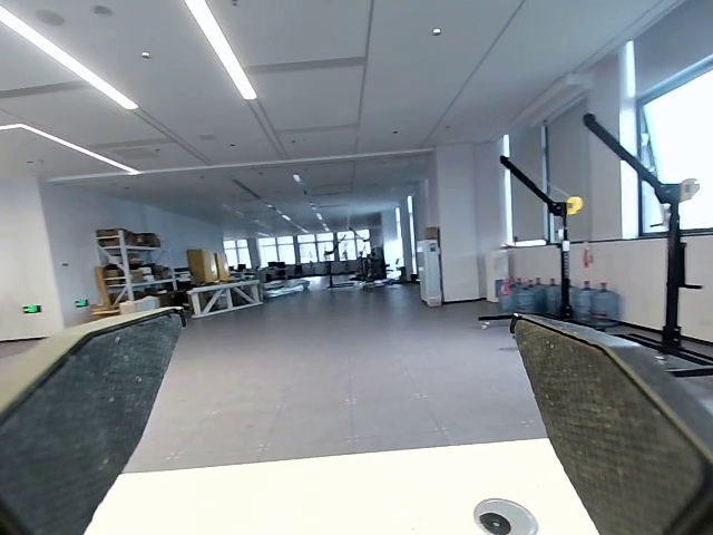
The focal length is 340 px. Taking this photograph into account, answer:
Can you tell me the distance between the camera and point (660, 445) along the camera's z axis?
0.201 ft

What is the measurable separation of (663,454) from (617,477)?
0.012m

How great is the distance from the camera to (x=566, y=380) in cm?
8.1

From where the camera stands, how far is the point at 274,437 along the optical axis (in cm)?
179.9

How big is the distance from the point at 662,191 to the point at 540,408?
2.245 meters

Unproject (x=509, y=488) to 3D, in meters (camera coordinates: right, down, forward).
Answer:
(0.164, 0.211, 0.363)

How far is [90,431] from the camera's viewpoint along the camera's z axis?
73 millimetres

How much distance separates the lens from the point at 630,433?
0.067 metres

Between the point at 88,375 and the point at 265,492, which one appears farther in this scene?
the point at 265,492

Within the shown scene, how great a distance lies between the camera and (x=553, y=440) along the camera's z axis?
0.287 ft

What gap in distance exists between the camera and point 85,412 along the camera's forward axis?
0.235 ft

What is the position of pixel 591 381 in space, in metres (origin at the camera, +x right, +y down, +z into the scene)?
(0.051, 0.020, 0.074)

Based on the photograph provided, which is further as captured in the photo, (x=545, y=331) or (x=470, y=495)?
(x=470, y=495)

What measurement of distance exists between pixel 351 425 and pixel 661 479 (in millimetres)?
1924

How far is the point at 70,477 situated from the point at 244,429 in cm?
206.5

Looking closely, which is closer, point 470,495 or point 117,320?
point 117,320

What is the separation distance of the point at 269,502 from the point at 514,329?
37.5 cm

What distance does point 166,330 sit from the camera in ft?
0.316

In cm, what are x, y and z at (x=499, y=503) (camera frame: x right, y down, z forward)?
(14.6, 21.4, 34.5)

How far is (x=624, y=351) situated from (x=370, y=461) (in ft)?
1.331

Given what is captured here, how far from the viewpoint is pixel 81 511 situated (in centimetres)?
7.2
